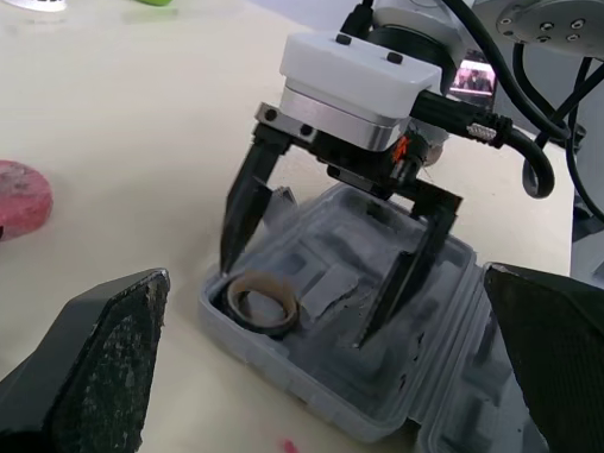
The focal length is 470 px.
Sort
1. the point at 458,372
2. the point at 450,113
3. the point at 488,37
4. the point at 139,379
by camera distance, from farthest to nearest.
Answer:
1. the point at 458,372
2. the point at 488,37
3. the point at 450,113
4. the point at 139,379

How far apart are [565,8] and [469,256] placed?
172mm

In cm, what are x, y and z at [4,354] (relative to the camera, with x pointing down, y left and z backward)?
(5.6, 12.9, -19.6)

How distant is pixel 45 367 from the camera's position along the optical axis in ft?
0.195

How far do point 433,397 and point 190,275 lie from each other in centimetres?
14.3

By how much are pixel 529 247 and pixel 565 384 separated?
1.229 feet

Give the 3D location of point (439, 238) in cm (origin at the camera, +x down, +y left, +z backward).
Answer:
(0.5, -6.1, -20.8)

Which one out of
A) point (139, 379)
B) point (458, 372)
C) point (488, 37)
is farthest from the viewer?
point (458, 372)

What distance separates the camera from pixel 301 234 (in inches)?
12.10

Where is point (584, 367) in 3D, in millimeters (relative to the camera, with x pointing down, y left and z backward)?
(21, -42, -70)

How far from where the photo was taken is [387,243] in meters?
0.334

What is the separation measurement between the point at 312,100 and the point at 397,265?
3.53 inches

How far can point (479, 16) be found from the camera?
21.4cm

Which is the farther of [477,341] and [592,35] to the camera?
[477,341]

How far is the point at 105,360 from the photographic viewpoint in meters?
0.067

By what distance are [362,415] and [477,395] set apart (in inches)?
2.89

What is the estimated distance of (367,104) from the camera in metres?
0.151

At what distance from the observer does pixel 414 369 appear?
0.777ft

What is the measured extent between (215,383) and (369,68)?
0.151 metres

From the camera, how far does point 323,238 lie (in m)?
0.312

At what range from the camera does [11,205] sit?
256 millimetres

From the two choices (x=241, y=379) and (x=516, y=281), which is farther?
(x=241, y=379)

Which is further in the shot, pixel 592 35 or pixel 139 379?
pixel 592 35
